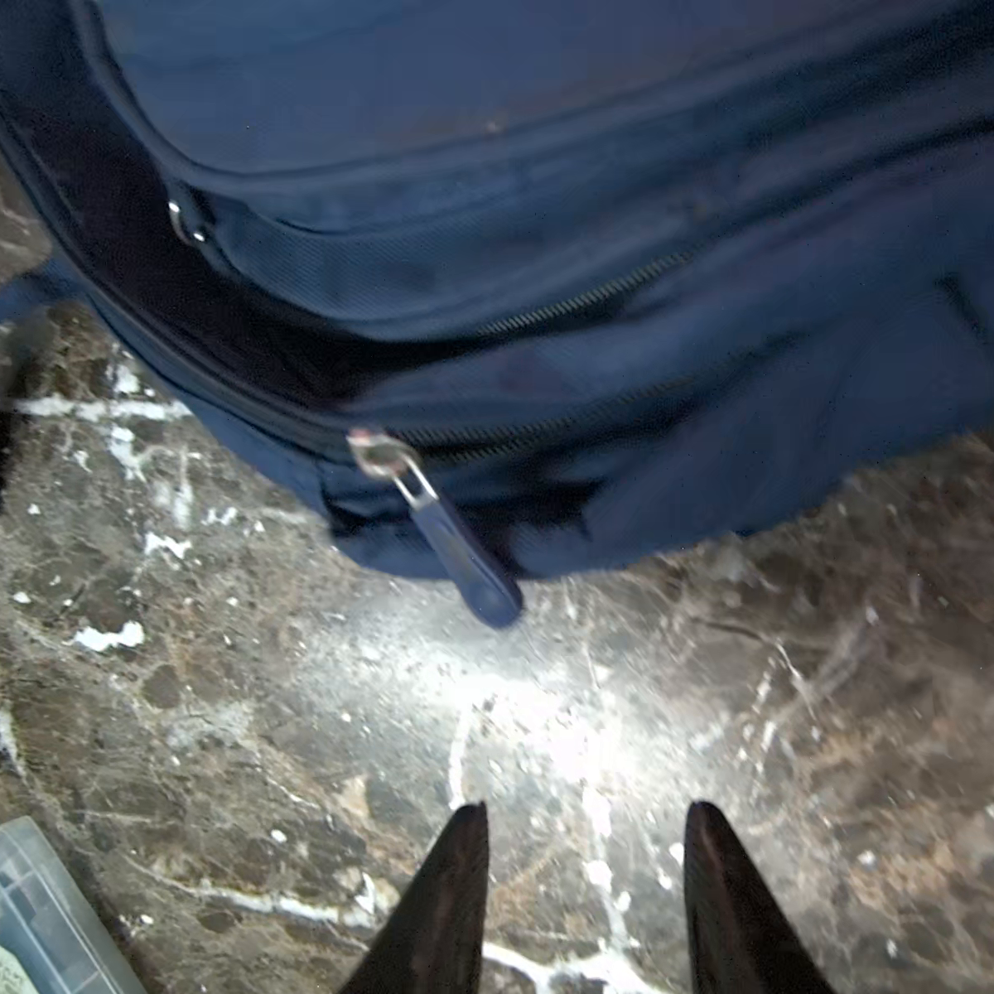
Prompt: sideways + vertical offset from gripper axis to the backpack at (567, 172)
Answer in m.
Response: Left by 0.003 m; up by 0.095 m

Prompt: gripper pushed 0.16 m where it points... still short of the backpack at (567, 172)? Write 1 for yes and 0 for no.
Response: 0

